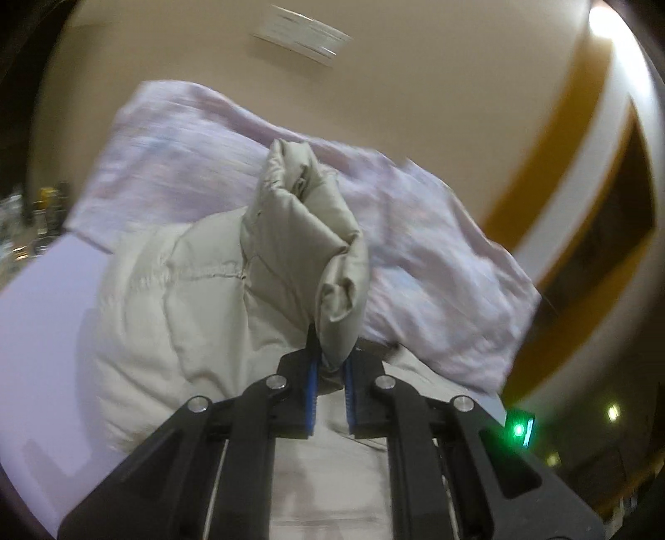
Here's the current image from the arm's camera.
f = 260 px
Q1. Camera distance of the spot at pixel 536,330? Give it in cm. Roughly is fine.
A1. 129 cm

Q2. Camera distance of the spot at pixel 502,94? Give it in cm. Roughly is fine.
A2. 39 cm

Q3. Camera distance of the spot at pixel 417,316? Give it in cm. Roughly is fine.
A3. 50 cm

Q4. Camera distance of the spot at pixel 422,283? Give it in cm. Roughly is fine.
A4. 50 cm

